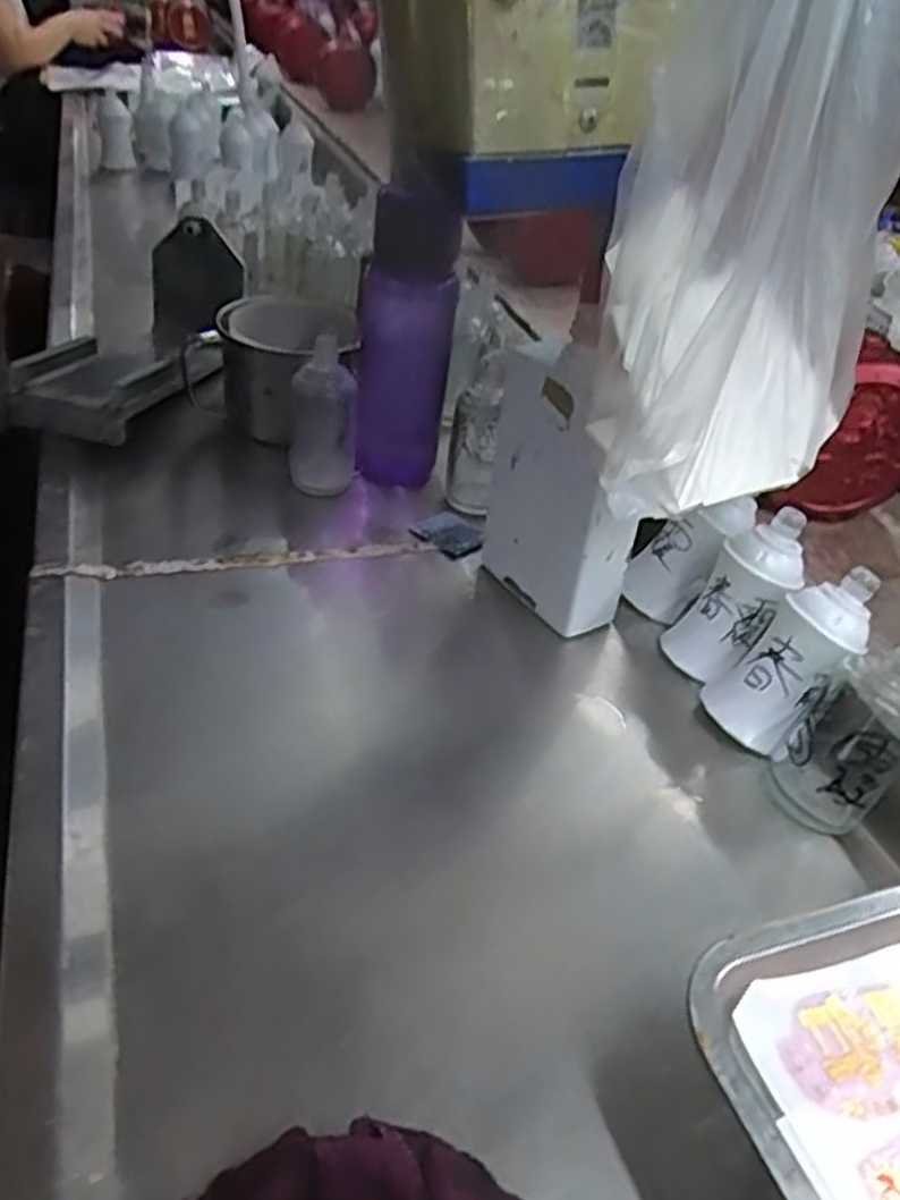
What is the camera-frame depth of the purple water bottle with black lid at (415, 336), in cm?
69.1
